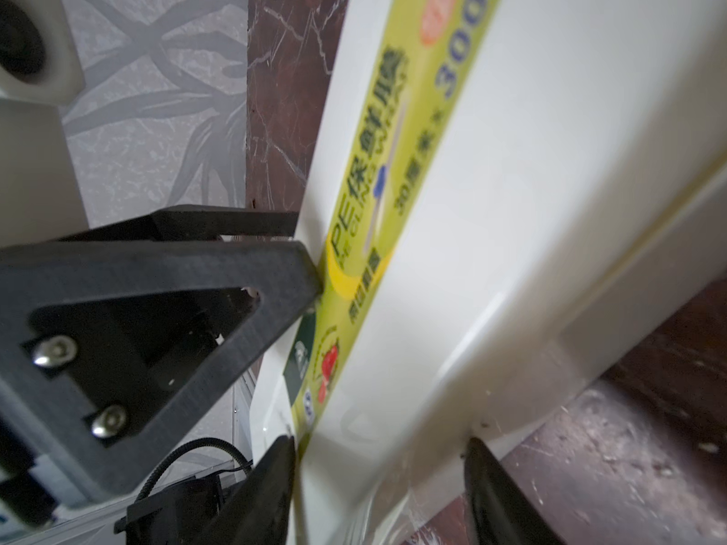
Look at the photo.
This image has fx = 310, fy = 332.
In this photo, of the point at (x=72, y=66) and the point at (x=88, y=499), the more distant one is the point at (x=72, y=66).
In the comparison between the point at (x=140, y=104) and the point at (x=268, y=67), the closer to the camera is the point at (x=268, y=67).
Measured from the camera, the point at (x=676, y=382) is 8.8 cm away.
